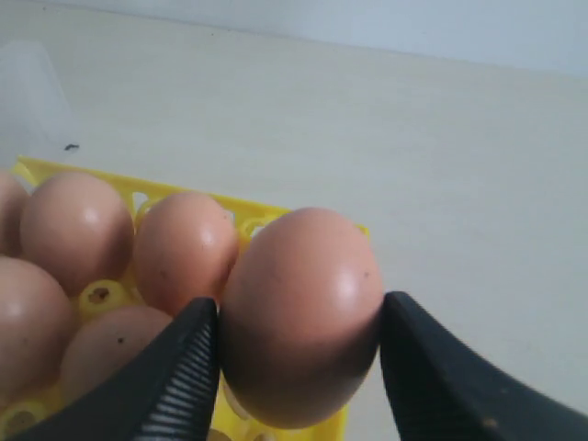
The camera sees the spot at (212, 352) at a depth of 109 mm.
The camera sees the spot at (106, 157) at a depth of 299 mm.
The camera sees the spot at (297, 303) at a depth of 97 mm.
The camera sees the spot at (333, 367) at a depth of 99 mm.
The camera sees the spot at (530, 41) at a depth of 384 mm.
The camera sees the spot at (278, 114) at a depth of 342 mm.
